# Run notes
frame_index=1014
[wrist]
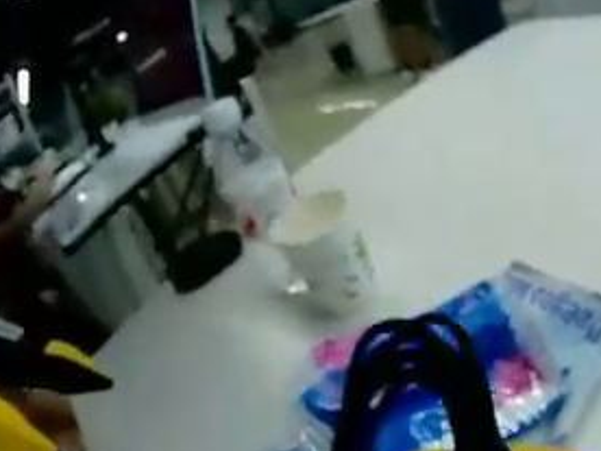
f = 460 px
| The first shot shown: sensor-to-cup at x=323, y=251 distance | 0.317 metres |
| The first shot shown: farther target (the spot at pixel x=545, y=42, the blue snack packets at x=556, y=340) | the spot at pixel x=545, y=42 |
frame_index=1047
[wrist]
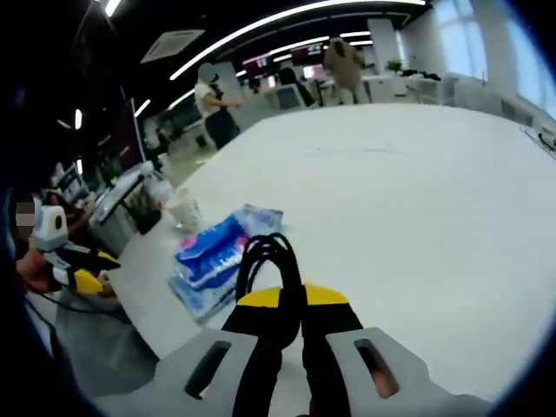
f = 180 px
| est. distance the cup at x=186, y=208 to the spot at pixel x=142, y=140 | 0.360 metres |
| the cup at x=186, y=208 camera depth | 0.329 metres |
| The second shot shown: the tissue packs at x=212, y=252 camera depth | 0.262 metres |
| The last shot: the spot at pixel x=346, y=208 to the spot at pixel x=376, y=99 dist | 3.006 metres |
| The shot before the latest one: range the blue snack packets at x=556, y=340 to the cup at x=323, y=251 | 0.163 metres |
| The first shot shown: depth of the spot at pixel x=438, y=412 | 0.219 metres |
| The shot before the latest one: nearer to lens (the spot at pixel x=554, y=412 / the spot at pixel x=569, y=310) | the spot at pixel x=554, y=412 |
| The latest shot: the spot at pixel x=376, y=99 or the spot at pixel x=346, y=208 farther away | the spot at pixel x=376, y=99 |
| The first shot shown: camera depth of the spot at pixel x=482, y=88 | 0.656 metres |
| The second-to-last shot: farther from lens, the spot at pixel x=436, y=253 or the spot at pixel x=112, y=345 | the spot at pixel x=112, y=345 |
